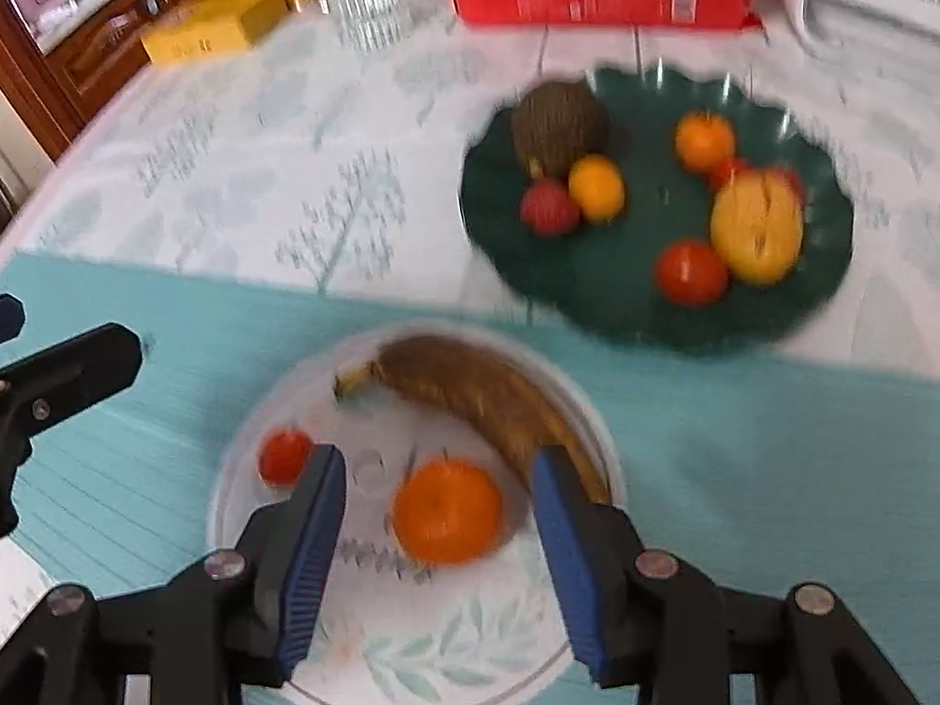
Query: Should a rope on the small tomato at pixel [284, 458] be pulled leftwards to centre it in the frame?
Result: no
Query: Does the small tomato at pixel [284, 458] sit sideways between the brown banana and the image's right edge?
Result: no
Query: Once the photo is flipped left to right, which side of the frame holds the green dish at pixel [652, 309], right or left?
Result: left
